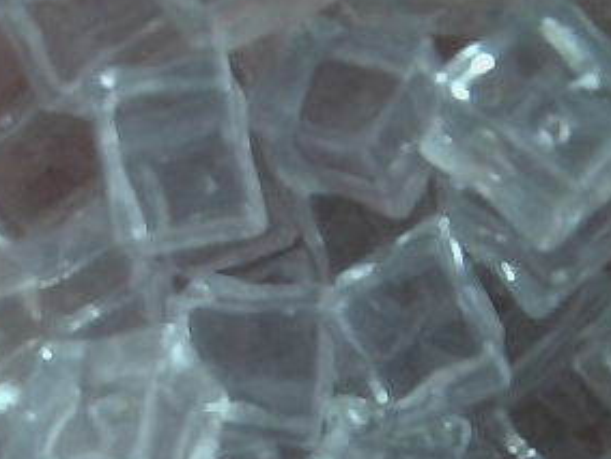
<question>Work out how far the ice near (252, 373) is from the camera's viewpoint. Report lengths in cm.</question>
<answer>about 14.8 centimeters</answer>
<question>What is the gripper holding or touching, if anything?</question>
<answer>No gripper is visible in the photo, so it can't be seen holding or touching anything.</answer>
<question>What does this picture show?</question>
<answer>It is a close-up of a pile of clear, cube-shaped pieces that look like ice cubes, against a dark background.</answer>
